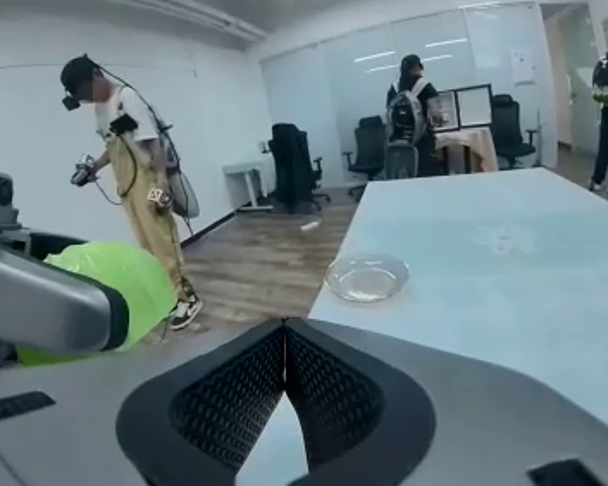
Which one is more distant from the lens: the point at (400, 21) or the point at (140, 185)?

the point at (400, 21)

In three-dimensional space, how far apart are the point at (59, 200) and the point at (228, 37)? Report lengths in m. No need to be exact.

3.3 meters

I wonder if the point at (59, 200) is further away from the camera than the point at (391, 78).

no

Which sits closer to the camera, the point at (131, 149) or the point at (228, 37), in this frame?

the point at (131, 149)

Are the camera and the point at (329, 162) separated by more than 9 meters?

no

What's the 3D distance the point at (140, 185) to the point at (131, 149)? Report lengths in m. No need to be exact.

0.2 meters

